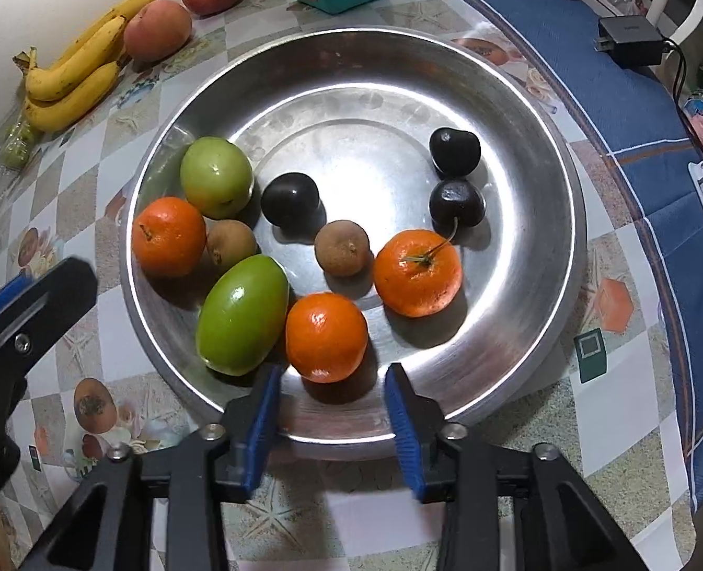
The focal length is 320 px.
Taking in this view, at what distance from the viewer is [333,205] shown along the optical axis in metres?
0.164

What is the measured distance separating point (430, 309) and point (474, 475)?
0.075 m

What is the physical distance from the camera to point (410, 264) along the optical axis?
122 mm

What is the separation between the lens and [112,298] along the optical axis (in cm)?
17.1

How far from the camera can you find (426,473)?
6.3cm

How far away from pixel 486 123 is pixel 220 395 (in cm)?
19.5

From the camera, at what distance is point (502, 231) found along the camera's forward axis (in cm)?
15.0

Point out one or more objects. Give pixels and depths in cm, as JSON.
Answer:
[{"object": "basin", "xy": [530, 223], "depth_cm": 14.1}, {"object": "orange", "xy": [326, 337], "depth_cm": 11.6}]

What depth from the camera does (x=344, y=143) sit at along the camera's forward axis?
172mm

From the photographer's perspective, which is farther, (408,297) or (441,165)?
(441,165)

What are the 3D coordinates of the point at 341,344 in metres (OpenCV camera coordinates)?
(-0.004, 0.022, 0.118)

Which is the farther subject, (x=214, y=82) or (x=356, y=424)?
(x=214, y=82)

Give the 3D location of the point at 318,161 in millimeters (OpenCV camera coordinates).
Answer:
(-18, -70, 171)

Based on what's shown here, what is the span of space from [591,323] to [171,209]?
0.716 feet

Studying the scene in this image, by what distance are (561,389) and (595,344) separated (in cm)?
3.2

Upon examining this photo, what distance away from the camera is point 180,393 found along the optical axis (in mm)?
119

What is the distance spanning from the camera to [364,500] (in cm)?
13.0

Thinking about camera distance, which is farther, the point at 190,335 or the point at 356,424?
the point at 190,335
